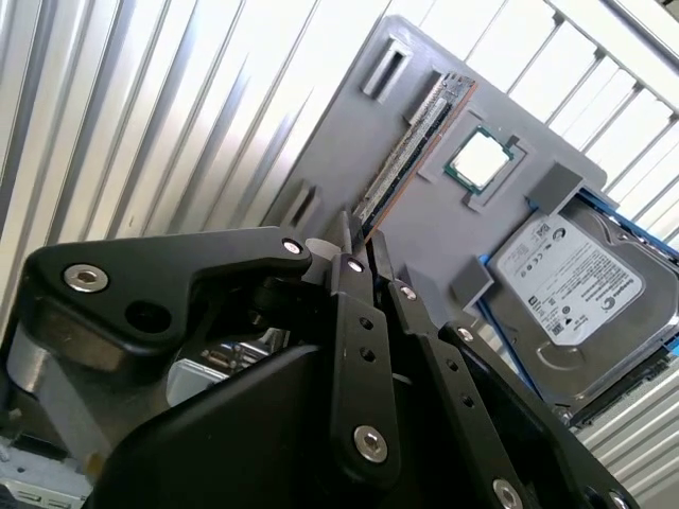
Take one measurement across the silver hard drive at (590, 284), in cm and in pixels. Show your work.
True span ≈ 10.1 cm
Opposite edges: (511, 346), (646, 243)
Span in the image = √((646 − 511)² + (346 − 243)²) = 170 px
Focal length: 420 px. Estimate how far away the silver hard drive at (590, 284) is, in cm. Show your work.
Distance = focal length × true span ÷ span in the image = 420 × 10.1 ÷ 170 = 25.0 cm
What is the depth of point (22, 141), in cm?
29.8
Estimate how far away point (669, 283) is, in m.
0.210
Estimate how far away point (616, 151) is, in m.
0.313
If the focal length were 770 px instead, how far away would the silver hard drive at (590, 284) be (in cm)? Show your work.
Distance = focal length × true span ÷ span in the image = 770 × 10.1 ÷ 170 = 45.7 cm
